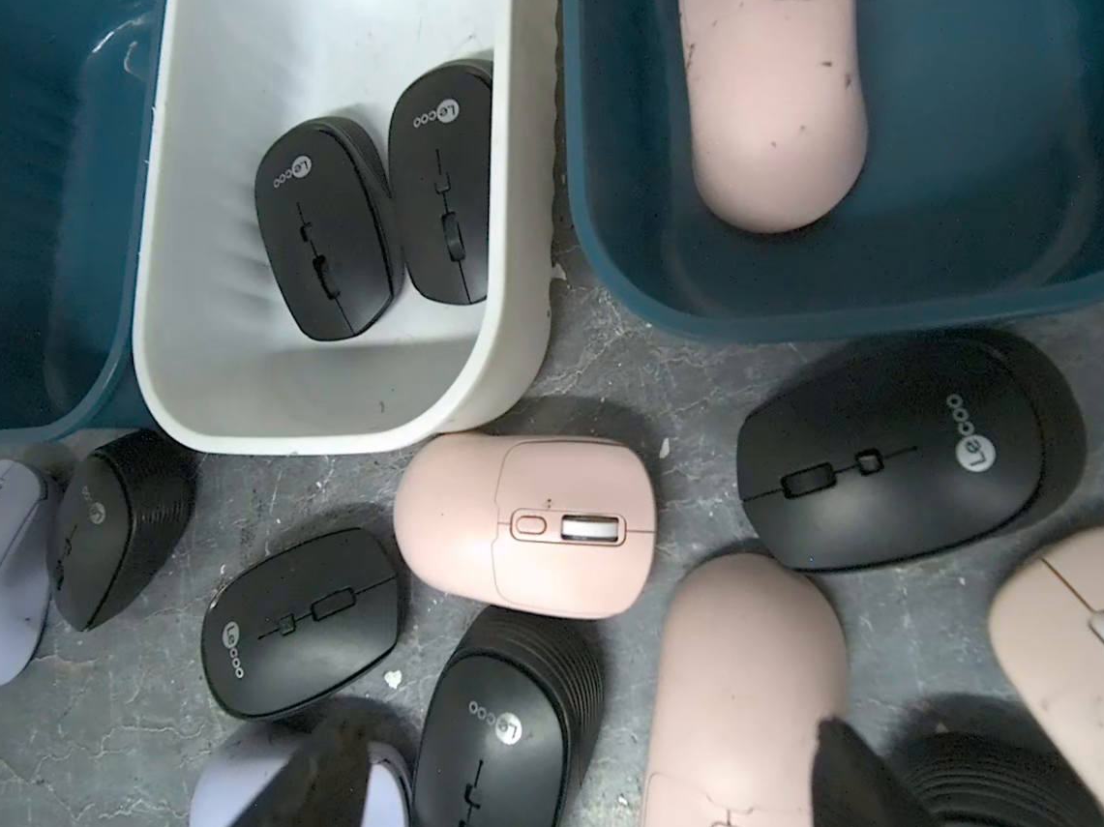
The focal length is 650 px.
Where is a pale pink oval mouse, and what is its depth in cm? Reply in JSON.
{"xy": [522, 515], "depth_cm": 22.0}
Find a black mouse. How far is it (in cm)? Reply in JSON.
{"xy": [922, 446], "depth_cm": 18.5}
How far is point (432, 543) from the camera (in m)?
0.233
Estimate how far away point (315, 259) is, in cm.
27.5
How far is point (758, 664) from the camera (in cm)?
19.4
